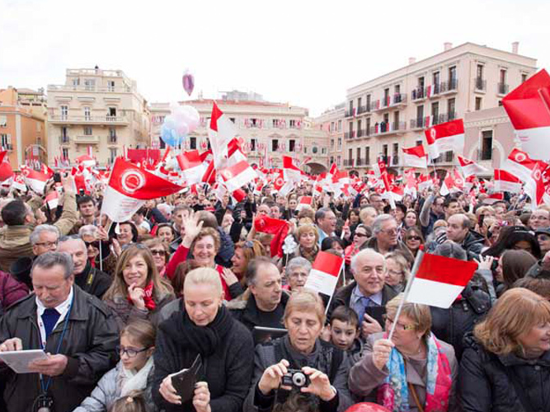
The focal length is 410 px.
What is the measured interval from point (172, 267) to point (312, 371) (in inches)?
106

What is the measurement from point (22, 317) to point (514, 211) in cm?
804

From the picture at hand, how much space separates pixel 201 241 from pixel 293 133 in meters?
53.2

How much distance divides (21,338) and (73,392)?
1.71ft

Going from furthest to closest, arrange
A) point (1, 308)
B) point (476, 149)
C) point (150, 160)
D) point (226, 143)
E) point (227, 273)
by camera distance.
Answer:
point (476, 149)
point (150, 160)
point (226, 143)
point (227, 273)
point (1, 308)

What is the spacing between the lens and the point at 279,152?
55916mm

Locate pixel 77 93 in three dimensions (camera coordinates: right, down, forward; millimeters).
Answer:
(-23939, -13664, 49954)

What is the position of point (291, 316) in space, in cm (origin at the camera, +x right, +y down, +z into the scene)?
(10, 69, 258)

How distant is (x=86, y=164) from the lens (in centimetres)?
1496

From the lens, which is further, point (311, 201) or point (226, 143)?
point (311, 201)

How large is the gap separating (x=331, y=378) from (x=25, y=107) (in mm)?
60992

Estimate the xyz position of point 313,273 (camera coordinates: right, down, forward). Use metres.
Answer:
(0.34, 0.59, 3.64)

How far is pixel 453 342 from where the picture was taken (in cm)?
301

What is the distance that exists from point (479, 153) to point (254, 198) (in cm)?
2365

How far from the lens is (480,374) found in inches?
94.9

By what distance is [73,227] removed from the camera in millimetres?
6247

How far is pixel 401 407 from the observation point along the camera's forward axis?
8.20 feet

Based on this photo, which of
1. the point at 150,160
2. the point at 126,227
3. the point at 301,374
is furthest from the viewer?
the point at 150,160

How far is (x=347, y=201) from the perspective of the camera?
1384cm

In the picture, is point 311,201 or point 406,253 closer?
point 406,253

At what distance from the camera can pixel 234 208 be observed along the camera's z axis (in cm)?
1005

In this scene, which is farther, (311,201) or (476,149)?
(476,149)

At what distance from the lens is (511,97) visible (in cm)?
535
